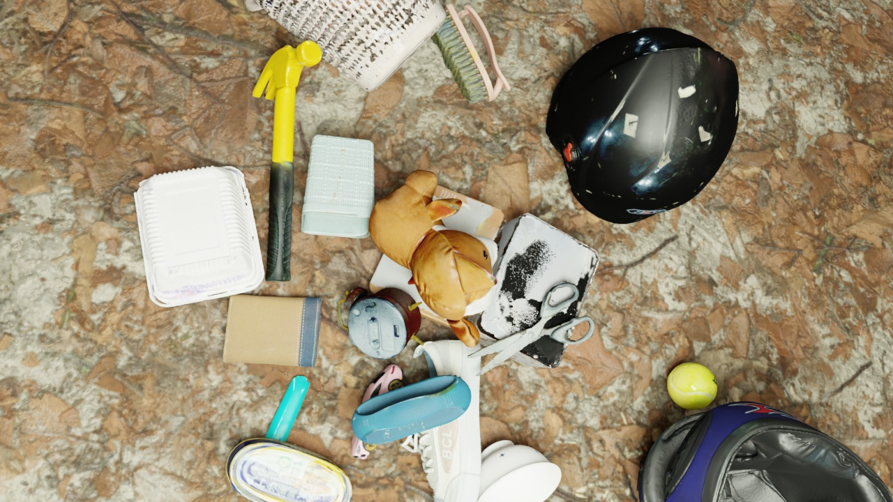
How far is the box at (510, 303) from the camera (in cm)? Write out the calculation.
Endpoints: (381, 256), (565, 349)
Real size ≈ 27.5 cm
Size in pixels = √((565 − 381)² + (349 − 256)²) = 206 px
Focal length ≈ 640 px
Distance from the camera = focal length × real size / size in pixels = 640 × 27.5 / 206 = 85.4 cm
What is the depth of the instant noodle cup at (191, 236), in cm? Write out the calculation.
Endpoints: (187, 169), (212, 299)
Real size ≈ 16.3 cm
Size in pixels = √((212 − 187)² + (299 − 169)²) = 132 px
Distance from the camera = focal length × real size / size in pixels = 640 × 16.3 / 132 = 79.0 cm
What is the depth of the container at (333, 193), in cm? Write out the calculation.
Endpoints: (337, 137), (337, 236)
Real size ≈ 13.0 cm
Size in pixels = 236 − 137 = 99 px
Distance from the camera = focal length × real size / size in pixels = 640 × 13.0 / 99 = 84.0 cm
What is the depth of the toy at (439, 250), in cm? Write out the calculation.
Endpoints: (374, 206), (479, 336)
Real size ≈ 19.7 cm
Size in pixels = √((479 − 374)² + (336 − 206)²) = 167 px
Distance from the camera = focal length × real size / size in pixels = 640 × 19.7 / 167 = 75.5 cm
